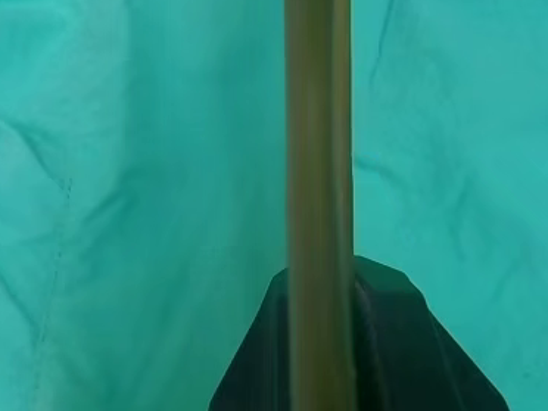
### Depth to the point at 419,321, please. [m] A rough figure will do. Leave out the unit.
0.07

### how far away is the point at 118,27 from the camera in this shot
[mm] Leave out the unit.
161

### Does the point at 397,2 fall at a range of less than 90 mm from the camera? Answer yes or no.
no

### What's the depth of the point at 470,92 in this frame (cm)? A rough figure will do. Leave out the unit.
15

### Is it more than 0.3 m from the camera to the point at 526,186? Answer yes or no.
no

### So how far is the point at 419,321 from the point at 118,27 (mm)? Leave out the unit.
125

